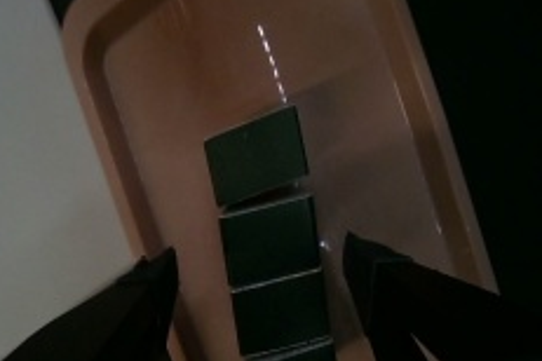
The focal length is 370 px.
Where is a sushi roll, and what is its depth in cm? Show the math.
Position in the image: (268, 270)
Edge pixels: (225, 251), (316, 230)
Apparent size = sqrt((316 - 225)**2 + (251 - 230)**2) = 93 px
Actual size ~ 3.7 cm
Distance from the camera = focal length * actual size / apparent size = 370 * 3.7 / 93 = 14.7 cm
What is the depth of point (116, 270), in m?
0.181
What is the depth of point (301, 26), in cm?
17.6
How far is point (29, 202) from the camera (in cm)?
17.9
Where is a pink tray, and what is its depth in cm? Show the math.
Position in the image: (153, 59)
Edge pixels: (148, 254), (451, 148)
Apparent size = sqrt((451 - 148)**2 + (254 - 148)**2) = 321 px
Actual size ~ 14.7 cm
Distance from the camera = focal length * actual size / apparent size = 370 * 14.7 / 321 = 16.9 cm
